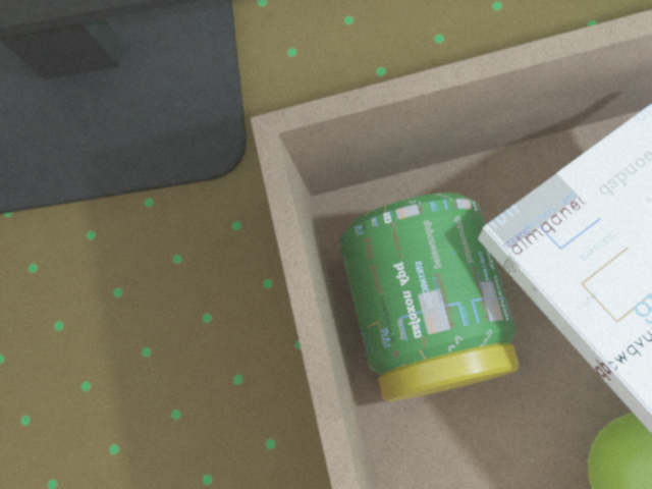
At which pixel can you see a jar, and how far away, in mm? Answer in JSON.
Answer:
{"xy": [428, 295], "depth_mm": 418}

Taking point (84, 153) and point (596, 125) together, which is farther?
point (84, 153)

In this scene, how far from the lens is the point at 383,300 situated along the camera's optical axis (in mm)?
428

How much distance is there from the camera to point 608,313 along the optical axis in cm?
38.7

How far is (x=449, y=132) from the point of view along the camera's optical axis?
471 mm

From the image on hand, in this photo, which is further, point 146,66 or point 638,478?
point 146,66

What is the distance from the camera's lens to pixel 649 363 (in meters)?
0.378

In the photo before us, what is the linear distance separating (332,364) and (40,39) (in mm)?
290

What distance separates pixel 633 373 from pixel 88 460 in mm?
333

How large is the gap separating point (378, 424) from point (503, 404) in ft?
0.250

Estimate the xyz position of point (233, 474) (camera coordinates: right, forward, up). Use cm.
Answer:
(-5.7, 49.6, -14.2)

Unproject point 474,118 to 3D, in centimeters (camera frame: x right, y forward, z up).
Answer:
(8.5, 45.7, 7.2)

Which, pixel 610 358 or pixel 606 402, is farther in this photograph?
pixel 606 402

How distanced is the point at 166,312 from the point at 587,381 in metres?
0.267

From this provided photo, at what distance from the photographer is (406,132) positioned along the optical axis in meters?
0.455

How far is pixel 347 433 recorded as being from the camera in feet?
1.248

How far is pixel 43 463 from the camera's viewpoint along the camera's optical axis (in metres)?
0.513

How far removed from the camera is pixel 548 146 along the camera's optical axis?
20.22 inches
